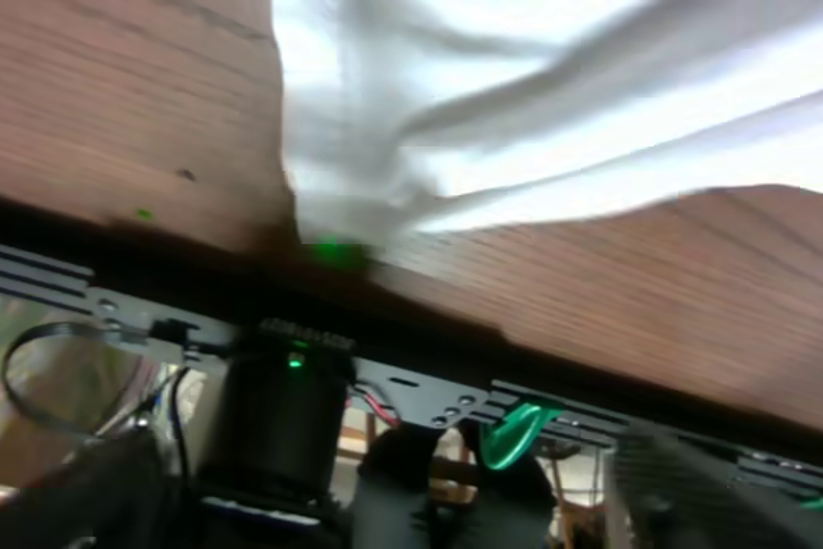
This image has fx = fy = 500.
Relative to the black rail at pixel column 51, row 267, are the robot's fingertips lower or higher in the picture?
lower
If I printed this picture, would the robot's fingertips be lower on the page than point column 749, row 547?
no
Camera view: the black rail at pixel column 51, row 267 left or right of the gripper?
left
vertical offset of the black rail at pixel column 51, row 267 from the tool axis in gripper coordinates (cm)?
down by 3
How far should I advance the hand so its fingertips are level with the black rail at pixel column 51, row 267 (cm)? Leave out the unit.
14
